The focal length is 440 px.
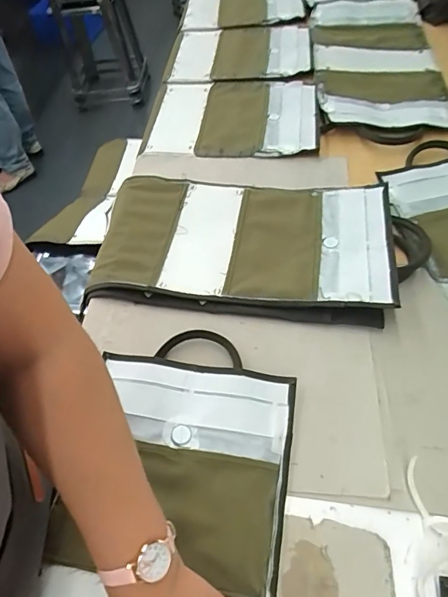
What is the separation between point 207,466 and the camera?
453mm

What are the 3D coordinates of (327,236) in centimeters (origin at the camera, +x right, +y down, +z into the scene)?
(14.7, -8.8, 62.3)

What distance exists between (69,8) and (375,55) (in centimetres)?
190.5

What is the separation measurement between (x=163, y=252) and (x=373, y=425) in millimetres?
356

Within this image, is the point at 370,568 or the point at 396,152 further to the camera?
the point at 396,152

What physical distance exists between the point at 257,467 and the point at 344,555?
10.9cm

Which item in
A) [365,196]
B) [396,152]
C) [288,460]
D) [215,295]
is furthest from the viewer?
[396,152]

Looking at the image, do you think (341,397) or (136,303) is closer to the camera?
(341,397)

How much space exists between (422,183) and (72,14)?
229.7 cm

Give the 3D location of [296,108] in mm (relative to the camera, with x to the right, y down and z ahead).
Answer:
(140, -365, 845)

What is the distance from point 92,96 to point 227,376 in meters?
2.37

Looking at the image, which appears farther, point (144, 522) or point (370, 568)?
point (370, 568)

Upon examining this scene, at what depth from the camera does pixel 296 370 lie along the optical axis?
52.5cm

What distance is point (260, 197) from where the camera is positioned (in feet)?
2.27

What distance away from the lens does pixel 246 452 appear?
18.01 inches

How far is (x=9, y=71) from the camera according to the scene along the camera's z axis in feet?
6.25

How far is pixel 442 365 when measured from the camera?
0.51 metres

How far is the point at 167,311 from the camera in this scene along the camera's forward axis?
582 mm

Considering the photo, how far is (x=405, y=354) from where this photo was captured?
20.53 inches

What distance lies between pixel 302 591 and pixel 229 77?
0.95m

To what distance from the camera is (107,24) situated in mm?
2243

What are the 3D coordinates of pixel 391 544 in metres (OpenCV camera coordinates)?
(0.154, 0.228, 0.407)

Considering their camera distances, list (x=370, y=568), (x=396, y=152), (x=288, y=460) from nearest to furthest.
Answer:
(x=370, y=568) < (x=288, y=460) < (x=396, y=152)
